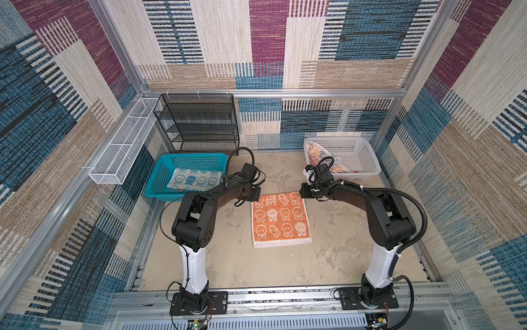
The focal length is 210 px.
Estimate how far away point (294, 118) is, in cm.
110.5
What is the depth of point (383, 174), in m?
1.174
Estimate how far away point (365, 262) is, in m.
0.833
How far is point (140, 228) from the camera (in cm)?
93.9
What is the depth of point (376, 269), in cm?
61.3
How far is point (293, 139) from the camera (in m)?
1.215
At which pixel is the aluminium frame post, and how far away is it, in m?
(378, 143), 1.203 m
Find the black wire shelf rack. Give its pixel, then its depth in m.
(193, 123), 1.115 m
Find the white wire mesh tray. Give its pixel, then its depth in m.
(132, 132), 0.830 m
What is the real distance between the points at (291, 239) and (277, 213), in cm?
13.7
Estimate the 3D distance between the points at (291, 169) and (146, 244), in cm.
78.2
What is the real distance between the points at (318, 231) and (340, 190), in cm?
30.0
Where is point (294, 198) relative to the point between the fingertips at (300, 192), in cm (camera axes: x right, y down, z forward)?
-2.9, 3.0, 0.0
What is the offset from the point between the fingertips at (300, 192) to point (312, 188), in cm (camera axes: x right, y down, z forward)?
3.1, -2.7, -13.1
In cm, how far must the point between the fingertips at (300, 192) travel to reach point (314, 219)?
14.2
